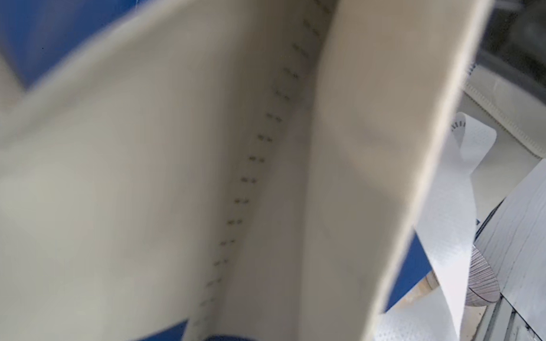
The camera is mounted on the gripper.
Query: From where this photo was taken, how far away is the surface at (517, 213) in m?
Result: Measured from the camera, the surface at (517, 213) is 0.646m away.
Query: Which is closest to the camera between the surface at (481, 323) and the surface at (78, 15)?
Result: Checking the surface at (481, 323) against the surface at (78, 15), the one with less depth is the surface at (78, 15).
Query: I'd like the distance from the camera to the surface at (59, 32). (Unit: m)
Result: The estimated depth of the surface at (59, 32) from the camera is 0.296m.
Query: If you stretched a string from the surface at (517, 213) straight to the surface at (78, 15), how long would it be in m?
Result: The surface at (517, 213) and the surface at (78, 15) are 0.669m apart.
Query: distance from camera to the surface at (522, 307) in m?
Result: The surface at (522, 307) appears at a camera distance of 0.652m.
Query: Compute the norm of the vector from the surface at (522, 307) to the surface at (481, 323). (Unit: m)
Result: The estimated distance from the surface at (481, 323) to the surface at (522, 307) is 0.151m.
